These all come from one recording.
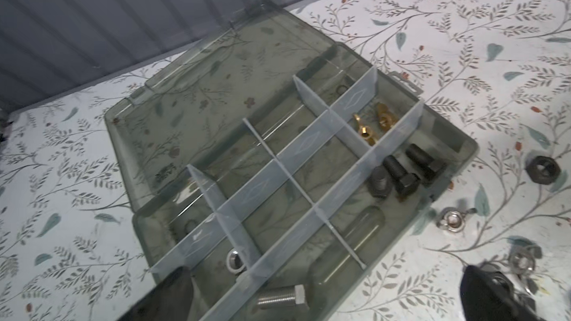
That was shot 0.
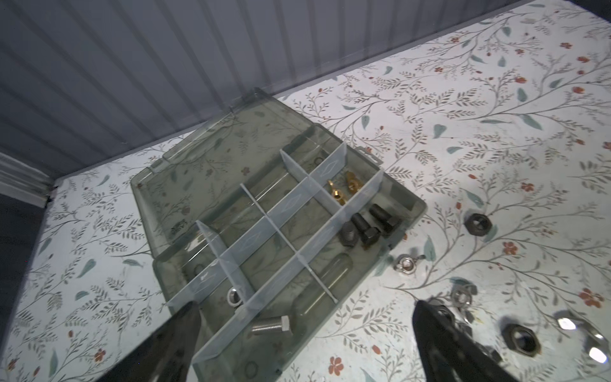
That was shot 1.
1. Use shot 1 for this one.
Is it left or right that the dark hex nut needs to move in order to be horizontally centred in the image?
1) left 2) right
1) left
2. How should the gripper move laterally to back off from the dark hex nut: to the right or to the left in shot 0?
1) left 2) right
1) left
